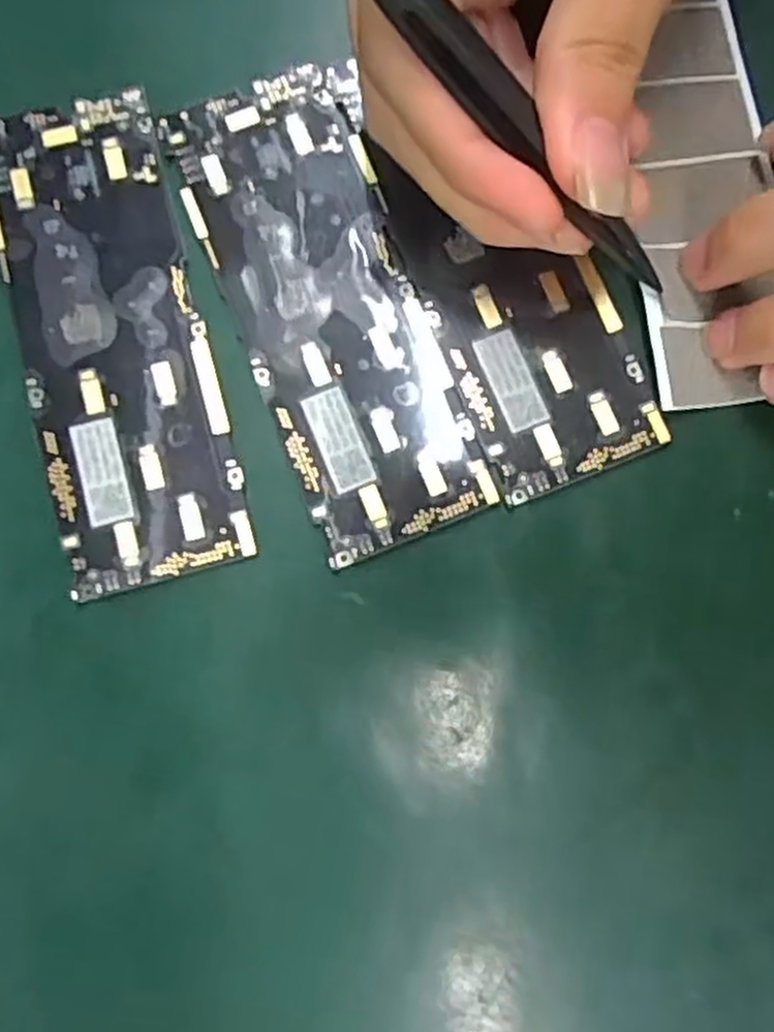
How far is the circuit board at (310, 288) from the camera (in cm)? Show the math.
Edges: (236, 92), (415, 541)
True size ≈ 12.1 cm
Size in the image = √((415 - 236)² + (541 - 92)²) = 483 px
Focal length ≈ 820 px
Depth = focal length · true size / size in the image = 820 · 12.1 / 483 = 20.5 cm
